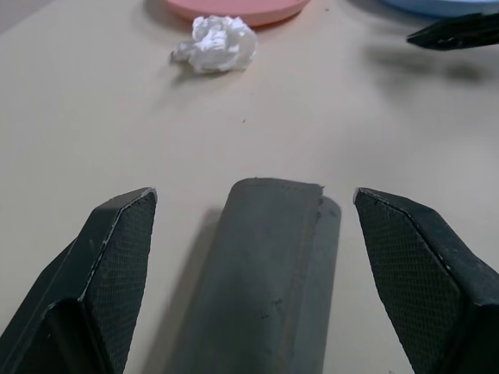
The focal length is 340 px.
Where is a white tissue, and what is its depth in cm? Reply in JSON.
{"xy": [224, 44], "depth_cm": 27.5}
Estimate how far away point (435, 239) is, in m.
0.068
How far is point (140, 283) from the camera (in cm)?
8.6
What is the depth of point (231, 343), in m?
0.128
